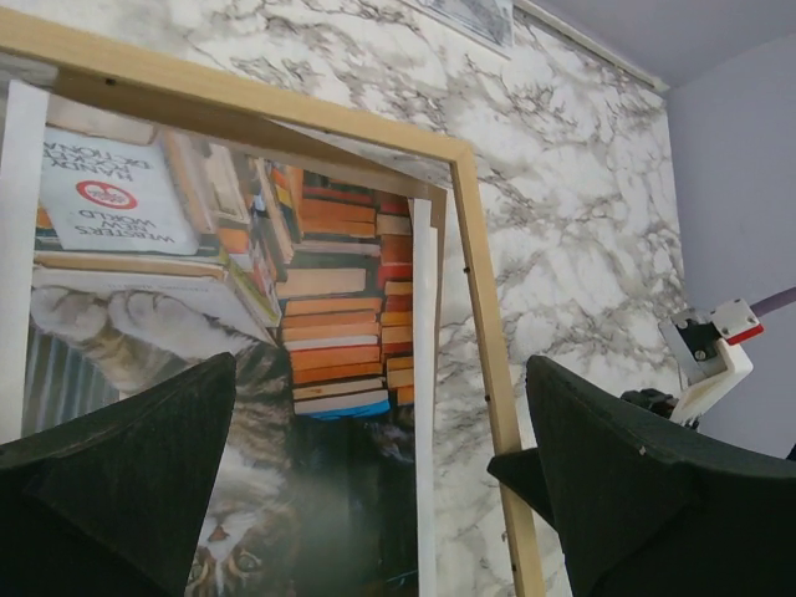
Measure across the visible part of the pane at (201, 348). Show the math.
Actual size ≈ 26.1 cm
Opposite edges: (28, 339), (413, 361)
Size in the image = √((413 - 28)² + (361 - 339)²) = 386 px
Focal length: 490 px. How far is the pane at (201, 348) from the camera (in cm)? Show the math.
Distance = focal length · actual size / size in the image = 490 · 26.1 / 386 = 33.1 cm
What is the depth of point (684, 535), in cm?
6.7
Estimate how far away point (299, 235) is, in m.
0.353
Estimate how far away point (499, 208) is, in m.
0.509
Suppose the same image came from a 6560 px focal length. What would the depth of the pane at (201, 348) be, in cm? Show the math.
Distance = focal length · actual size / size in the image = 6560 · 26.1 / 386 = 443.6 cm
